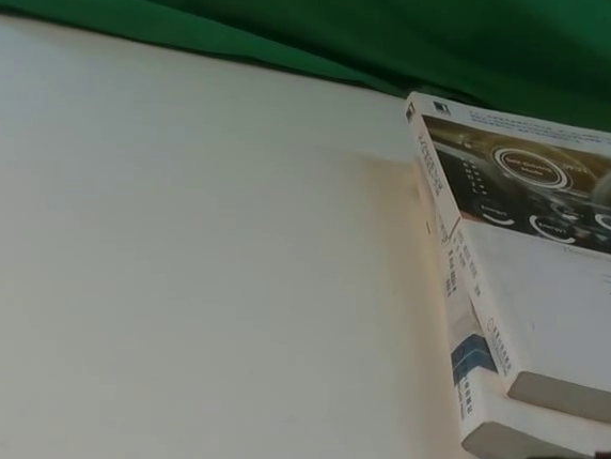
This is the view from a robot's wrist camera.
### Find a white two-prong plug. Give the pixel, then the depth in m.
The camera can't see the white two-prong plug from here.

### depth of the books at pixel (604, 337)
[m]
0.361 m

